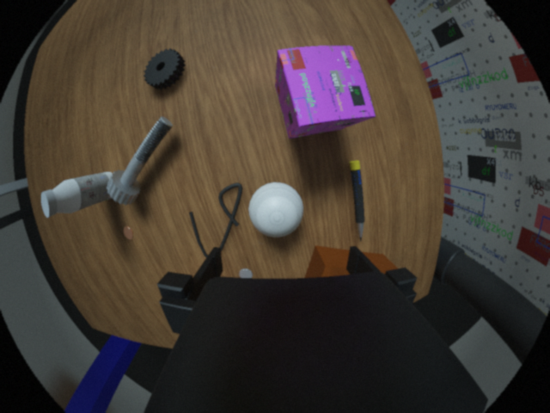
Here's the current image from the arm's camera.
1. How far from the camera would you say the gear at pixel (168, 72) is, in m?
It's roughly 0.153 meters from the lens.
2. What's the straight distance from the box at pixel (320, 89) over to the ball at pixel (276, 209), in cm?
About 10.7 centimeters apart.
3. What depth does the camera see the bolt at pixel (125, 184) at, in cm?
17.4 centimeters.
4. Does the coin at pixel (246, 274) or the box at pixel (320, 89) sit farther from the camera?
The coin, by depth.
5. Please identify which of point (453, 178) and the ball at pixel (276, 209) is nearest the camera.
The ball at pixel (276, 209) sits closer.
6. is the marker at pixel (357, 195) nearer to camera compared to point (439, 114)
Yes
